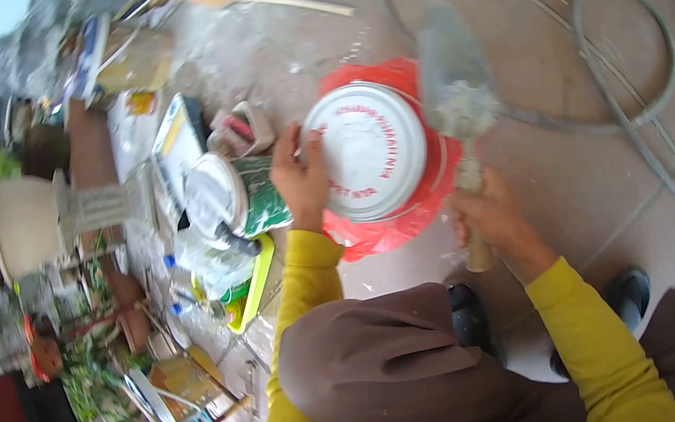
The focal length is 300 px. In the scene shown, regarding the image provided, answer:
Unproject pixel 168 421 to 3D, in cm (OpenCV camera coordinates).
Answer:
(-67.7, 80.0, 80.2)

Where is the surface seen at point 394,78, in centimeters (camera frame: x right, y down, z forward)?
(8.4, -20.3, 42.0)

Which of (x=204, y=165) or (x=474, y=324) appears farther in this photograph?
(x=204, y=165)

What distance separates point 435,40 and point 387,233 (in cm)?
27.8

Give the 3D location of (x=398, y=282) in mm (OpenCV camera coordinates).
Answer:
(133, 155, 631)

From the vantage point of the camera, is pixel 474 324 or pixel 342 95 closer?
pixel 342 95

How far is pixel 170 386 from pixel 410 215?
44.80 inches

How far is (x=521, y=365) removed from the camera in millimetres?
461

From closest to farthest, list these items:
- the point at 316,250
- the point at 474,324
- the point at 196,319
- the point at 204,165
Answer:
1. the point at 316,250
2. the point at 474,324
3. the point at 204,165
4. the point at 196,319

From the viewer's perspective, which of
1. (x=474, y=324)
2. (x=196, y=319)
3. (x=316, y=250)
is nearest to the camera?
(x=316, y=250)

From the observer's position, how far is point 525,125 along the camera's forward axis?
41.2 cm

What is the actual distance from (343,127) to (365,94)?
52 mm

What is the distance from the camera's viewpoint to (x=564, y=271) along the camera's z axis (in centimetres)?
23.7

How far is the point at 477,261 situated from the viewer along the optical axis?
0.311 meters

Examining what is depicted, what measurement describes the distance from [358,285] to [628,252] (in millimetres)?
571

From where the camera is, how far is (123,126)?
1.201 meters

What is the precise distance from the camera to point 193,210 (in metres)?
0.572

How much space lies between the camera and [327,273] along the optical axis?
0.389m

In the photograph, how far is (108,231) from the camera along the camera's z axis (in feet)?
4.334

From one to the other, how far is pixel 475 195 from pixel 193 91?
37.09 inches

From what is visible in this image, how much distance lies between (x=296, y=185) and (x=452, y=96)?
0.221 meters

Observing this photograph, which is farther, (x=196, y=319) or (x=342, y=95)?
(x=196, y=319)

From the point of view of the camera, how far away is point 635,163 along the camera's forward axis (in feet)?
1.026
